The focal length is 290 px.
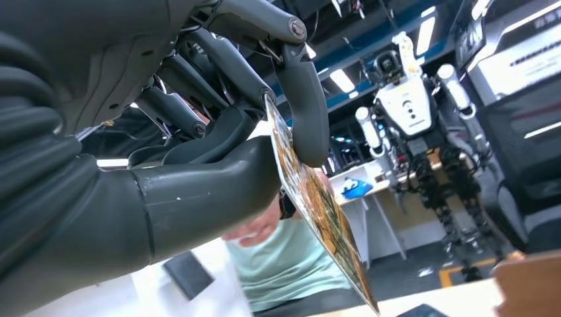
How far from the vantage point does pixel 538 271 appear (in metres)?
0.171
